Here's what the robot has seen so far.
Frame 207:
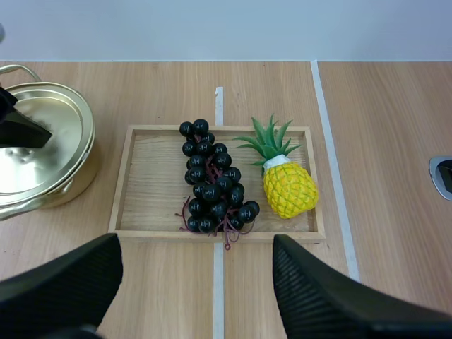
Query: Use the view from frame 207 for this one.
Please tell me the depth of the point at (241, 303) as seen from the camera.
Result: Approx. 31.9 cm
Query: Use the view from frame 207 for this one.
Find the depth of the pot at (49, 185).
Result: Approx. 30.0 cm
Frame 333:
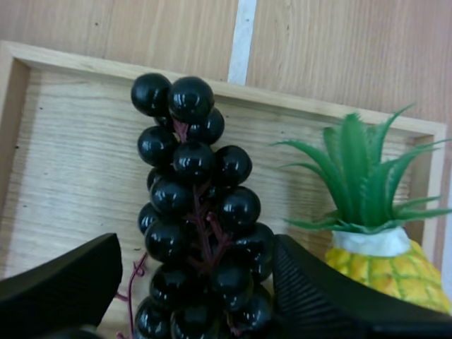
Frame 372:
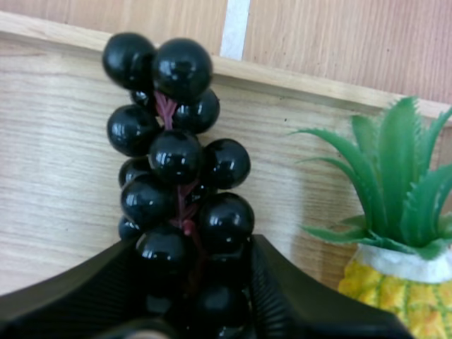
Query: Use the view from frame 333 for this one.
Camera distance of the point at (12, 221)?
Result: Approx. 15.8 cm
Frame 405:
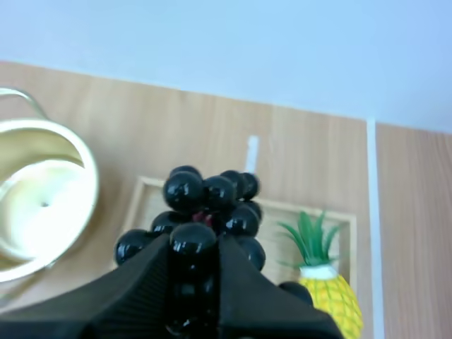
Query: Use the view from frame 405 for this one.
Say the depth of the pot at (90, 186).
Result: Approx. 26.6 cm
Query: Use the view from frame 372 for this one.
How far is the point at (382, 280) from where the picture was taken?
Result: Approx. 10.1 cm
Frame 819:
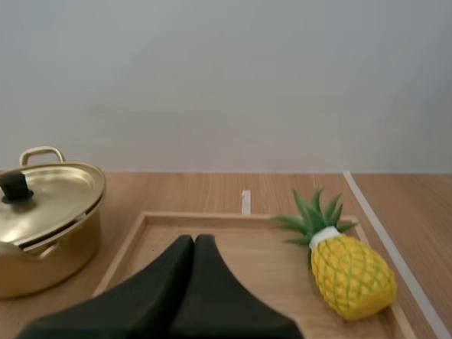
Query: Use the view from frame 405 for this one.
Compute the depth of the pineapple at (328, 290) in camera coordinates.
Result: Approx. 25.2 cm
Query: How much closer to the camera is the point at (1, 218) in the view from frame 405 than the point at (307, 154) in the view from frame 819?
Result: 15.9 cm
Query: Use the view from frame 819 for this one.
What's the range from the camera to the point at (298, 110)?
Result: Approx. 44.0 cm
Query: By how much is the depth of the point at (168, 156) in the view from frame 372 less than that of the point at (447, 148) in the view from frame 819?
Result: 35.4 cm
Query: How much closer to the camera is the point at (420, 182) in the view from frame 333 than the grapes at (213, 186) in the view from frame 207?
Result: 13.7 cm
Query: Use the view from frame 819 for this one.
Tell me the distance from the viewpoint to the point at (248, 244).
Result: Approx. 36.8 cm
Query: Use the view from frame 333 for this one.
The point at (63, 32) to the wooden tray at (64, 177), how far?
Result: Approx. 9.2 cm
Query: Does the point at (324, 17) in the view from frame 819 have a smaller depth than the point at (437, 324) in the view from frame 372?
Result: No
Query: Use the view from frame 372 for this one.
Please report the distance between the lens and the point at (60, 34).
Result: Approx. 11.7 cm
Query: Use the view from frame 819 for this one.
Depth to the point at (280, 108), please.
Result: Approx. 44.0 cm
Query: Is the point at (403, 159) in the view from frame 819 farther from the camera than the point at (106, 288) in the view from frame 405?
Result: Yes
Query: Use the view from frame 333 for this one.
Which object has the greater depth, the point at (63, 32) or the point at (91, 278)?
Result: The point at (63, 32)
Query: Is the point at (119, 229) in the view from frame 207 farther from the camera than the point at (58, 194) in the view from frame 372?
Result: Yes
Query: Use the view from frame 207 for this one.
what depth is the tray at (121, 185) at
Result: Approx. 35.5 cm
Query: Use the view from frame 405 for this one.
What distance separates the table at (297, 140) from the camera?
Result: Approx. 37.9 cm
